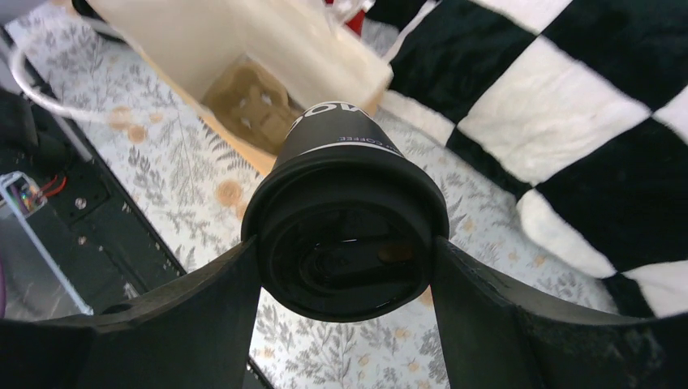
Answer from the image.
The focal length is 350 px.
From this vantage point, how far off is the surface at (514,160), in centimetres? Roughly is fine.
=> Roughly 46 centimetres.
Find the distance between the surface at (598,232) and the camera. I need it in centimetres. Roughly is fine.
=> The camera is 42 centimetres from the surface at (598,232).
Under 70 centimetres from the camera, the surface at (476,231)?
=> Yes.
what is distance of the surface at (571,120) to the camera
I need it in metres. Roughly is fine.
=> Somewhere near 0.40 metres.
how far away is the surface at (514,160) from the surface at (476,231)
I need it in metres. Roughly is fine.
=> They're about 0.12 metres apart.
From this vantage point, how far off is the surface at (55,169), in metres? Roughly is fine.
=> Depth: 0.51 metres.
